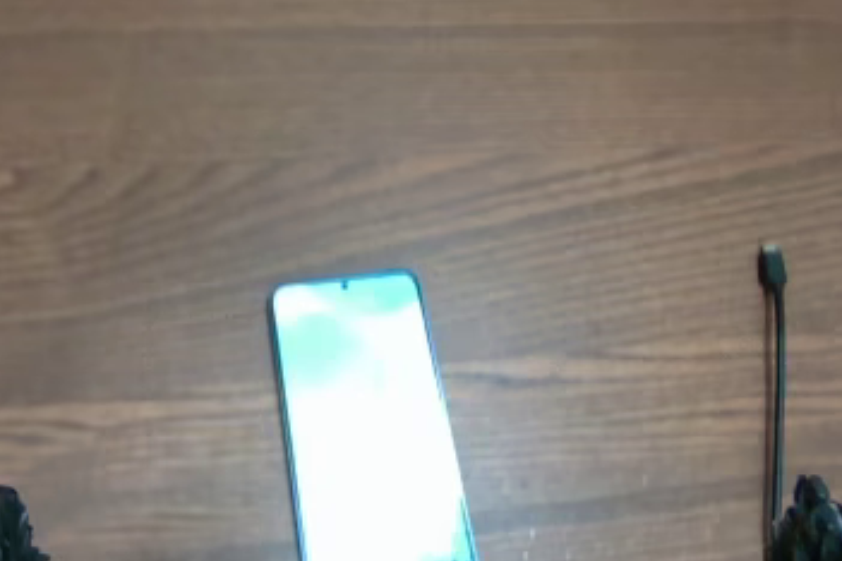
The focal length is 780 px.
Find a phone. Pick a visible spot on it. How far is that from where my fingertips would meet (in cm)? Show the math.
Where the fingertips would meet: pixel (407, 531), depth ~ 9.5 cm
Phone: pixel (382, 521), depth ~ 34.7 cm
Forward = object depth - fingertip depth = 34.7 - 9.5 = 25.2 cm
Right of the fingertips ~ -1.4 cm
Down from the fingertips ~ 8.5 cm
Total distance = sqrt(forward**2 + right**2 + down**2) = sqrt(25.2**2 + (-1.4)**2 + 8.5**2) = 26.6 cm
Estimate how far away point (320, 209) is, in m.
0.414
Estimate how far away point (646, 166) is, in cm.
46.3
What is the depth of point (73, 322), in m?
0.368
